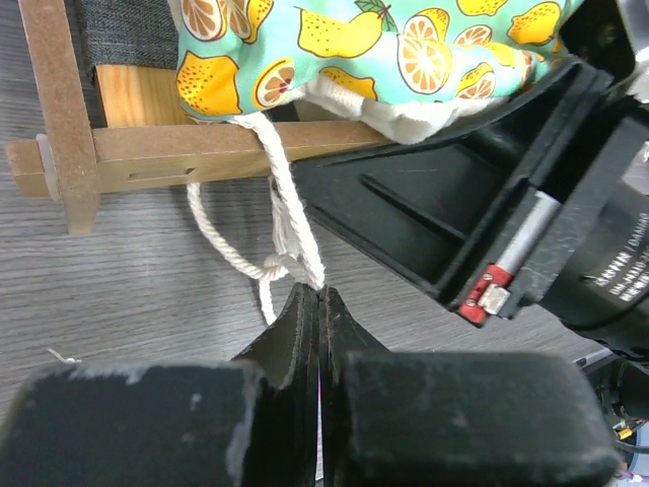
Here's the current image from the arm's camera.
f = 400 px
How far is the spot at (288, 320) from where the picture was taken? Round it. 10 centimeters
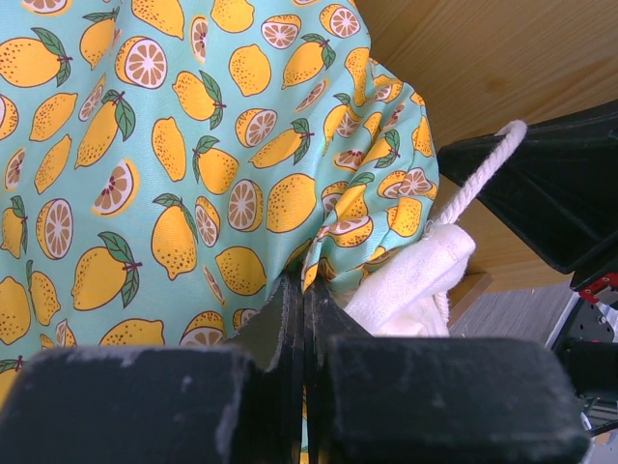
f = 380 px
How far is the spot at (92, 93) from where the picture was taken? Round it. 14 centimeters
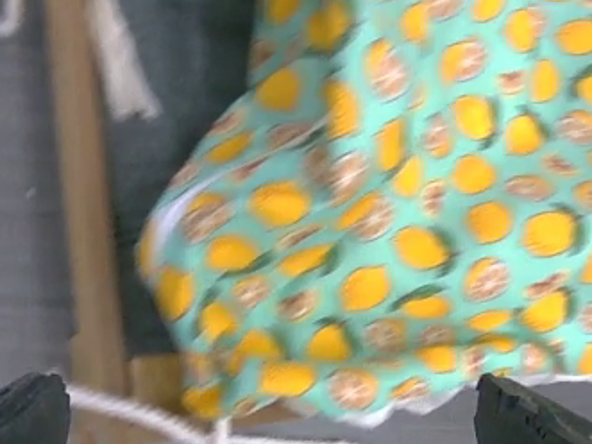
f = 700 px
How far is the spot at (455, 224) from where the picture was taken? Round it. 29 centimeters
